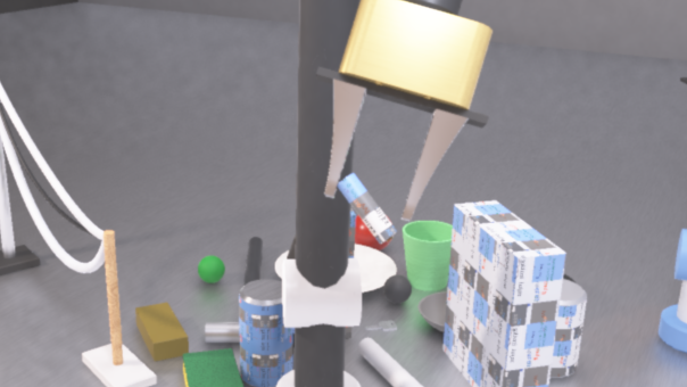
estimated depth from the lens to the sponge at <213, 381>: 992 millimeters
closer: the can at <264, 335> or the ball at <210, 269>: The can
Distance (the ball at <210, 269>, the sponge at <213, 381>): 307 millimeters
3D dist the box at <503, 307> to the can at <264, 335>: 281 millimeters
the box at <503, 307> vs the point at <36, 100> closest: The box at <503, 307>
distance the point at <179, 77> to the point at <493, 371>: 1930 millimeters
